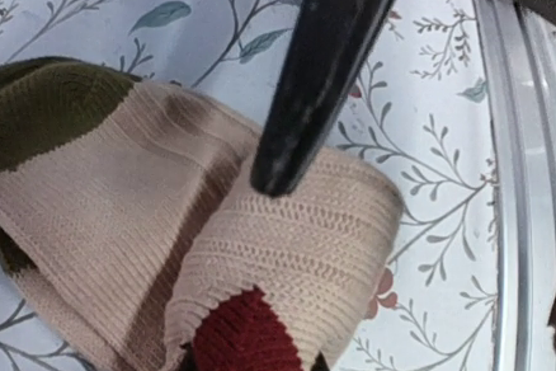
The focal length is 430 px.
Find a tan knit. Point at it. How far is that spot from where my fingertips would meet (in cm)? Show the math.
Where the fingertips would meet: at (254, 366), depth ≈ 9.4 cm
Tan knit: at (314, 248), depth ≈ 8.5 cm
Ahead = object depth − fingertip depth = 8.5 − 9.4 = -0.9 cm
Right of the fingertips ≈ 1.2 cm
Down from the fingertips ≈ -3.2 cm
Distance = √(ahead² + right² + down²) = √((-0.9)² + 1.2² + (-3.2)²) = 3.5 cm
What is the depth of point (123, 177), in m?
0.106
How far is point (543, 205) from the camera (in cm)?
17.4
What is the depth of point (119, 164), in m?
0.109
